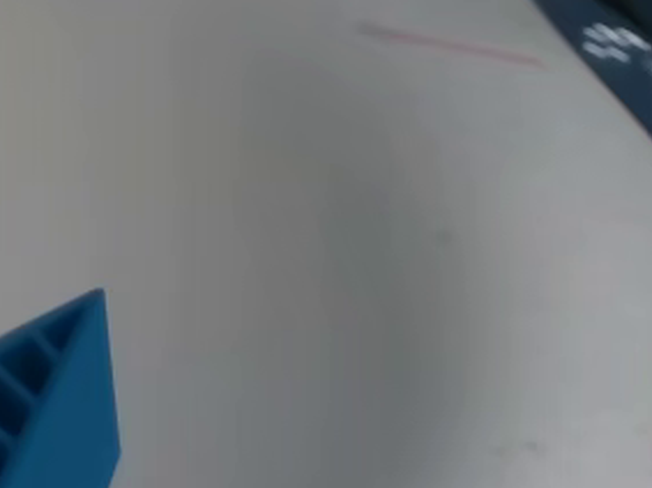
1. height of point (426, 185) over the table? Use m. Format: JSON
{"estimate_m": 0.000}
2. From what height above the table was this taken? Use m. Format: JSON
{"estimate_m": 0.333}
